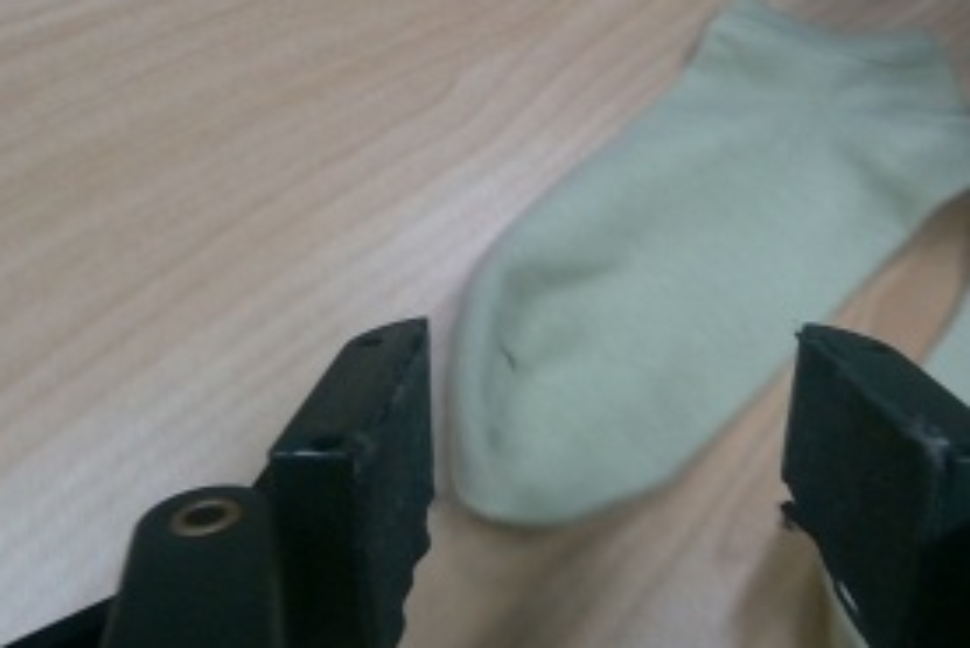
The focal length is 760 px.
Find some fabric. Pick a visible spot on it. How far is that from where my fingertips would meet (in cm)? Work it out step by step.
Where the fingertips would meet: pixel (607, 408), depth ≈ 11.4 cm
Fabric: pixel (716, 229), depth ≈ 19.3 cm
Forward = object depth - fingertip depth = 19.3 - 11.4 = 7.9 cm
Right of the fingertips ≈ 3.4 cm
Down from the fingertips ≈ -4.0 cm
Straight-line distance = sqrt(forward^2 + right^2 + down^2) = sqrt(7.9^2 + 3.4^2 + (-4.0)^2) = 9.5 cm
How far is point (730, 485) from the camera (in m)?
0.16
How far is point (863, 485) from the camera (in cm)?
8.4
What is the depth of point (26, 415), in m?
0.15
